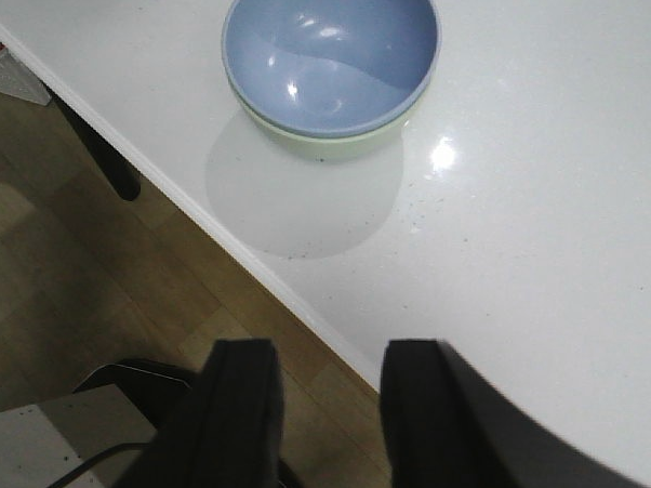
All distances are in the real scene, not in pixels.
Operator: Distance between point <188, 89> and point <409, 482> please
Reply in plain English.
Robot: Just about 37.2 cm.
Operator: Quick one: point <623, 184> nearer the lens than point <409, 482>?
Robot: No.
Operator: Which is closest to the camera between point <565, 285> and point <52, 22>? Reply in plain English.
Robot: Should be point <565, 285>.
